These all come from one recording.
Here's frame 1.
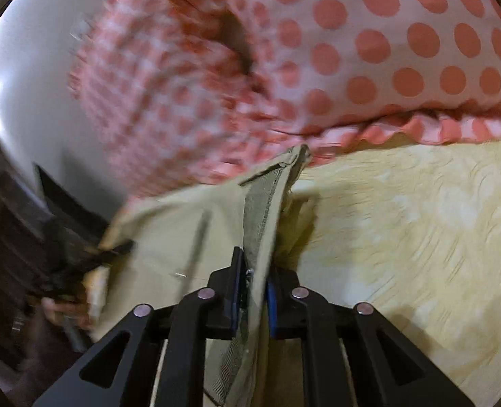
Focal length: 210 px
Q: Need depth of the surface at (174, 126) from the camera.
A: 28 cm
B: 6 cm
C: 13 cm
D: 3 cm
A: A
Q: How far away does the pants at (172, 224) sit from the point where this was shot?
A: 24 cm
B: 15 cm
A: A
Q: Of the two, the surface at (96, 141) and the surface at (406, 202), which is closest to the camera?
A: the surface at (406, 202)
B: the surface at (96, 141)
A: A
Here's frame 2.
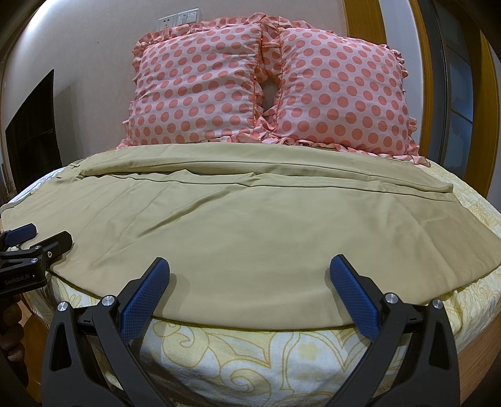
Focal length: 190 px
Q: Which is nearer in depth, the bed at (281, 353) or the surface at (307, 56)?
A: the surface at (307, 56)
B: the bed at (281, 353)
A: B
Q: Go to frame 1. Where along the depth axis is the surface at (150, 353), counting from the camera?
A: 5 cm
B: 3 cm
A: A
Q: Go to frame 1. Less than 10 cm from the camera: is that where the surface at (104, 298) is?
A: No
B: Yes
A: A
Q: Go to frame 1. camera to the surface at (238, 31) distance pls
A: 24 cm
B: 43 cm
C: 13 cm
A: A
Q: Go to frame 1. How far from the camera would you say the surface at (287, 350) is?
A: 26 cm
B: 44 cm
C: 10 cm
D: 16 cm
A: C
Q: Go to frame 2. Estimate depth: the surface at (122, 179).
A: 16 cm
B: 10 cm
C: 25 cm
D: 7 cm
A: C
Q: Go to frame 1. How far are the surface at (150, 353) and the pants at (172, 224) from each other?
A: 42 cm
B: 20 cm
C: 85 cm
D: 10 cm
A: B
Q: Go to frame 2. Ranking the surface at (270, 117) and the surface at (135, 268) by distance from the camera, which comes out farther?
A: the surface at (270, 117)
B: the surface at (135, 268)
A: A
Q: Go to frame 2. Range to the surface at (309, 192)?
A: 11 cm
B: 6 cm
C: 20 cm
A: C
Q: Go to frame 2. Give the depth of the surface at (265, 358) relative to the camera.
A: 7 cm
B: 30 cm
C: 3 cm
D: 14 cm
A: A
